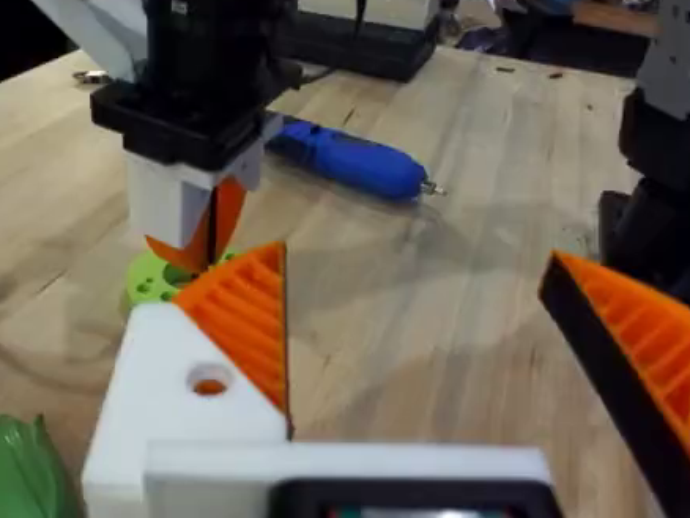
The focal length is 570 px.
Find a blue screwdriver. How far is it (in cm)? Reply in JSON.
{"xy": [370, 166], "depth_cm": 52.1}
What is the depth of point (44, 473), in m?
0.27
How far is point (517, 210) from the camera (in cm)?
53.9
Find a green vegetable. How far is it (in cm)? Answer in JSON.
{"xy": [24, 477], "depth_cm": 26.8}
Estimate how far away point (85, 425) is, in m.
0.33
